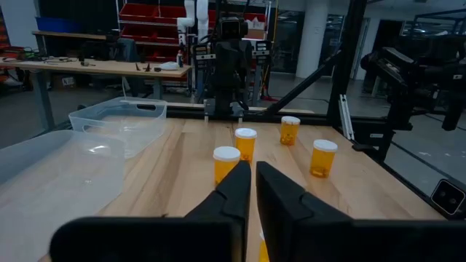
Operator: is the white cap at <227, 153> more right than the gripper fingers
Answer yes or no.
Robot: no
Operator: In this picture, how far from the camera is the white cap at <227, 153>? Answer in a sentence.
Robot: The white cap at <227, 153> is at a depth of 0.391 m.
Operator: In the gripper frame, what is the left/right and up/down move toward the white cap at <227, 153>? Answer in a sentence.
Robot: In the gripper's frame, pointing the fingers straight at the white cap at <227, 153> calls for a shift of 0.023 m to the left and 0.110 m down.
